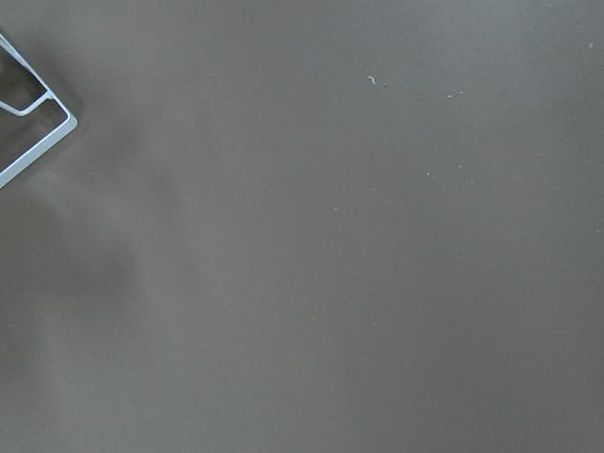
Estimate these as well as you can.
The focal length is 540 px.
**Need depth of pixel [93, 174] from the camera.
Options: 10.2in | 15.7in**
15.7in

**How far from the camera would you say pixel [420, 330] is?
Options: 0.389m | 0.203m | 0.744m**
0.389m

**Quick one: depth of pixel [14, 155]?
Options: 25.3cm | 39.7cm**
39.7cm

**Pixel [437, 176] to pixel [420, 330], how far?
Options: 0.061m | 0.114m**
0.114m

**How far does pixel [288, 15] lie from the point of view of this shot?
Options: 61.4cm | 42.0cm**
42.0cm

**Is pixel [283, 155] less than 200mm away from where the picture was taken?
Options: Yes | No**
No

